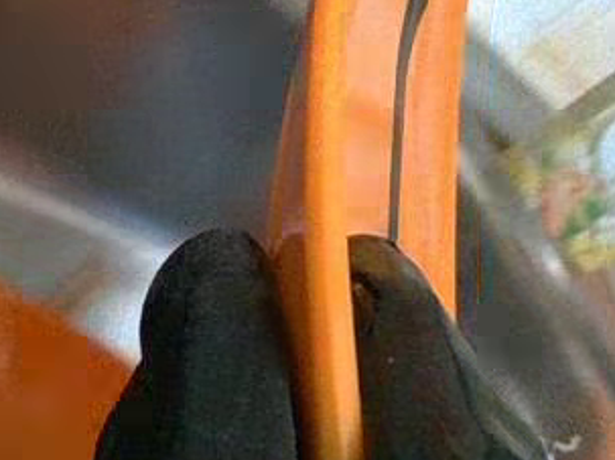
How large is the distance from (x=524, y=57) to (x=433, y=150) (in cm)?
35.4

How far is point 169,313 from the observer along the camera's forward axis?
7.3 centimetres

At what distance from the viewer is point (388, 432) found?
0.064m

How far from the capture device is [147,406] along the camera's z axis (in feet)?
0.210

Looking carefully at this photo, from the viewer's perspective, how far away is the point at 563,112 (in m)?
0.456

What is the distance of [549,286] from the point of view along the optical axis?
37.2cm

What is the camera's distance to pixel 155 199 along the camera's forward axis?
0.379m

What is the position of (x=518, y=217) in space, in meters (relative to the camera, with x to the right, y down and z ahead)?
(0.095, -0.006, 0.387)

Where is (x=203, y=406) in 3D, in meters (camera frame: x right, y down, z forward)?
(-0.008, 0.013, 0.062)

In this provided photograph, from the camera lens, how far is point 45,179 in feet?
1.135

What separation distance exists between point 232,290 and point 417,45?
0.110 meters

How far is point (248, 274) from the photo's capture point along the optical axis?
0.079 metres

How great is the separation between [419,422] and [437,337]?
1.0cm

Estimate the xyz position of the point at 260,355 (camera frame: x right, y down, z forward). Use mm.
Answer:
(-4, 10, 69)

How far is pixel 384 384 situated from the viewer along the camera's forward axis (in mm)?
68
